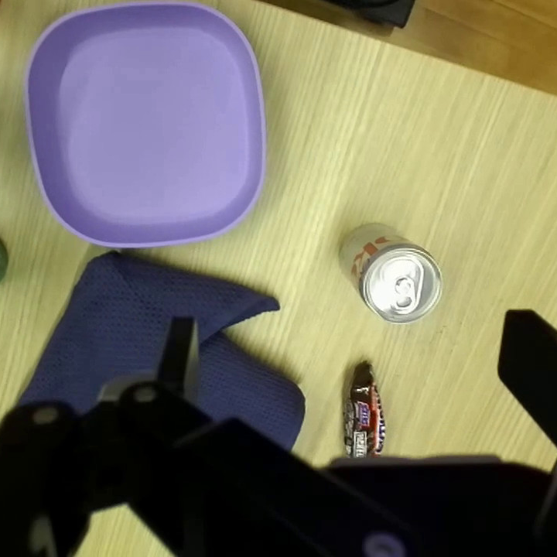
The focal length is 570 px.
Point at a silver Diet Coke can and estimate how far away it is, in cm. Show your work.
Location: (394, 273)
Edges: (366, 304), (411, 243)
Size in pixels = √((411 - 366)² + (304 - 243)²) = 76 px
True size ≈ 5.2 cm
Distance from the camera = focal length · true size / size in pixels = 570 · 5.2 / 76 = 39.0 cm
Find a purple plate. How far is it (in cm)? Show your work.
Location: (147, 117)
Edges: (29, 137), (263, 111)
Size in pixels = √((263 - 29)² + (137 - 111)²) = 235 px
True size ≈ 18.2 cm
Distance from the camera = focal length · true size / size in pixels = 570 · 18.2 / 235 = 44.1 cm
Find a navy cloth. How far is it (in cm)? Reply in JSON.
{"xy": [133, 292], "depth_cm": 46.5}
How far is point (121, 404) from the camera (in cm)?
11.3
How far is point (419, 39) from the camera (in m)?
1.148
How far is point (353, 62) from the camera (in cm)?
45.0
